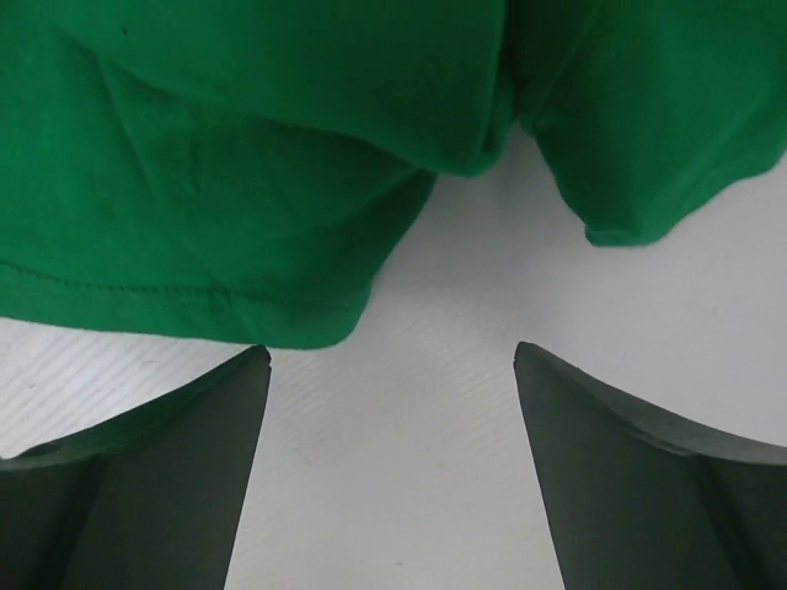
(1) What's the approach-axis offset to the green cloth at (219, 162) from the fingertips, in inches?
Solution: roughly 1.3 inches
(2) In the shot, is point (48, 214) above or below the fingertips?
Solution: above
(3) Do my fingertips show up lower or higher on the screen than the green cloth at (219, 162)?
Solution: lower
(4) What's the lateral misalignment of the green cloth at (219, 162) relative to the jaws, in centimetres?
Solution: left 4.7 centimetres
